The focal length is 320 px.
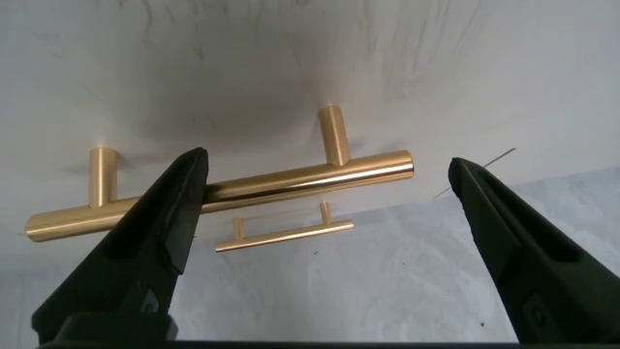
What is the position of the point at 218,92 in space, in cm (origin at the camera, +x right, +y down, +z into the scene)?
(-3.3, -2.9, 11.4)

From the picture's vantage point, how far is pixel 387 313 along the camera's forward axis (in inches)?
18.25

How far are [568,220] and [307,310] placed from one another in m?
0.422

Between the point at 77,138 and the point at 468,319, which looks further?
the point at 468,319

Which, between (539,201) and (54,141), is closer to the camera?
(54,141)

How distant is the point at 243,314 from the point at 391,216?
273 mm

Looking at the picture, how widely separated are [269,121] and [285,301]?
1.328ft

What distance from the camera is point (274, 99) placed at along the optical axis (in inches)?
4.89

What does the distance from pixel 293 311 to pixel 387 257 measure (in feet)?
0.539

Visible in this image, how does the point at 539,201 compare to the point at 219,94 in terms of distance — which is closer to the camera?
the point at 219,94

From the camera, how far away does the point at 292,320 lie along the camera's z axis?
0.472m

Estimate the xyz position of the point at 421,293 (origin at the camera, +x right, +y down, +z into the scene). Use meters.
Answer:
(0.167, 0.177, 0.469)

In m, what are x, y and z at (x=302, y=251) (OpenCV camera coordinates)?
(-0.010, 0.122, 0.497)

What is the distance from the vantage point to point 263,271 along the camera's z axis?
1.621ft

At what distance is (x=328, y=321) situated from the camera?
1.530 feet

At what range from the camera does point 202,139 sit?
0.145 metres

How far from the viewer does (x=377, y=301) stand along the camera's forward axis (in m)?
0.470

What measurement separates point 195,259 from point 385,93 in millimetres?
456

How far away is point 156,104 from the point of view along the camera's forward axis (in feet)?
0.377

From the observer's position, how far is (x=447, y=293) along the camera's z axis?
46.6 centimetres

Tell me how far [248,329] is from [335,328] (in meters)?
0.130
